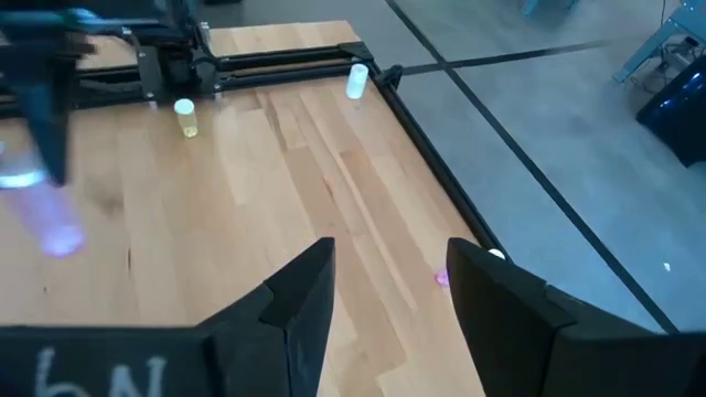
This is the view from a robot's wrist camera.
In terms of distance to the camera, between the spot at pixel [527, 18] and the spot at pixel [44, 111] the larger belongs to the spot at pixel [527, 18].
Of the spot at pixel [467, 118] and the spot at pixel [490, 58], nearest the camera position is the spot at pixel [467, 118].
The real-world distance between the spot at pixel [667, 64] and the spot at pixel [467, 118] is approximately 1.94 metres.
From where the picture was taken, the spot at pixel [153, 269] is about 0.45 metres away.
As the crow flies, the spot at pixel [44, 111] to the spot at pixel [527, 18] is 3.70 metres.
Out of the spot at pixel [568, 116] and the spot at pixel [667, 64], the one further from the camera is the spot at pixel [667, 64].
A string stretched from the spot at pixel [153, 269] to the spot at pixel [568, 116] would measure 2.62 metres.
